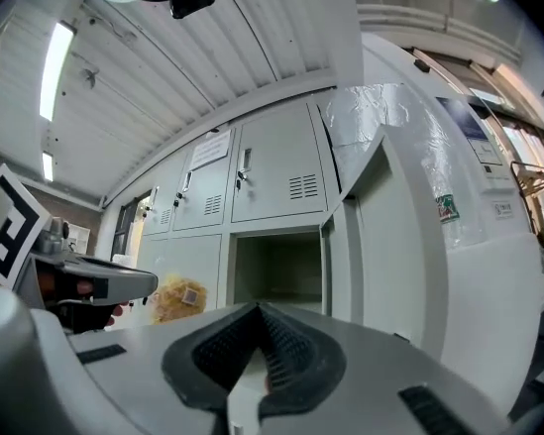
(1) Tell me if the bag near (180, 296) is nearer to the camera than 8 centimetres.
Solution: No
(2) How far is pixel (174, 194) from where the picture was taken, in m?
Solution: 0.576
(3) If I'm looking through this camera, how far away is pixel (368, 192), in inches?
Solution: 5.9
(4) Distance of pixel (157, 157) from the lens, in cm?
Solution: 168.6
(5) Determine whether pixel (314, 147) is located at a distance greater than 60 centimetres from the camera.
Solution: No
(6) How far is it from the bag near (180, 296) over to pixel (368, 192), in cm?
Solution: 24.7
